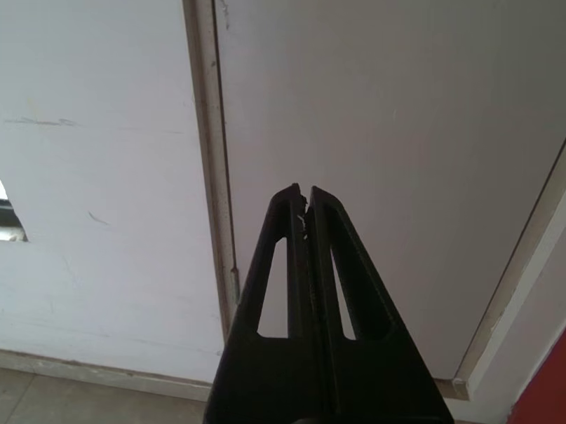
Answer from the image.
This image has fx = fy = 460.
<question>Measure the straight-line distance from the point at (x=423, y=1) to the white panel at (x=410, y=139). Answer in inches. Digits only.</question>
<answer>7.7</answer>
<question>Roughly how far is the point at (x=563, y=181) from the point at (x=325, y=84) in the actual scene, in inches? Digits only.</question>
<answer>15.3</answer>
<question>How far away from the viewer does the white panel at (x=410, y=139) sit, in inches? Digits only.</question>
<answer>27.6</answer>
